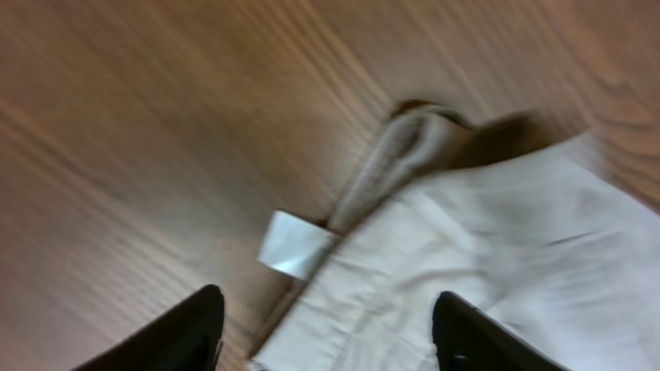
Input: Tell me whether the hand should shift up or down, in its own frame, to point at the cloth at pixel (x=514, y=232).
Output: down
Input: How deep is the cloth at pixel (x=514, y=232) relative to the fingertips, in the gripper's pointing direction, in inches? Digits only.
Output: 4.9
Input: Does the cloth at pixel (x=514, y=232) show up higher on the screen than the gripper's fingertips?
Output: yes
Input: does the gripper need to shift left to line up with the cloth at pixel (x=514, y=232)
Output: no
